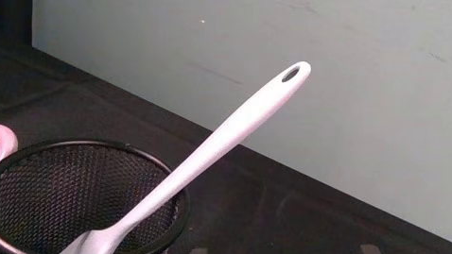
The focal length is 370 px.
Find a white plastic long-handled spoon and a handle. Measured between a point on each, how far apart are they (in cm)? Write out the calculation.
White plastic long-handled spoon: at (95, 244), depth ~ 18.5 cm
Handle: at (276, 92), depth ~ 18.3 cm
Offset across the image ~ 11.8 cm
Depth offset = 18.5 - 18.3 = 0.2 cm
Distance = sqrt(offset across the image**2 + depth offset**2) = sqrt(11.8**2 + 0.2**2) = 11.8 cm
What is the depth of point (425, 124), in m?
0.68
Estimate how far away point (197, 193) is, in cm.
36.0
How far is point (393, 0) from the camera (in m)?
0.62
